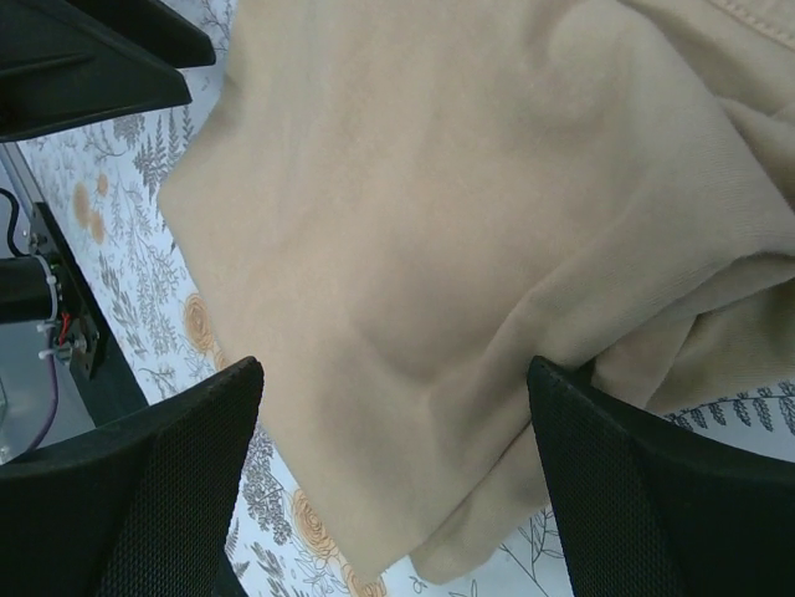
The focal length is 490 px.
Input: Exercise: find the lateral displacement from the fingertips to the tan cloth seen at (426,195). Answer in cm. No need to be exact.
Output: Right: 1 centimeter.
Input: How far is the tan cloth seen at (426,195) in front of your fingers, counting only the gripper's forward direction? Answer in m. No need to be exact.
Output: 0.05 meters.
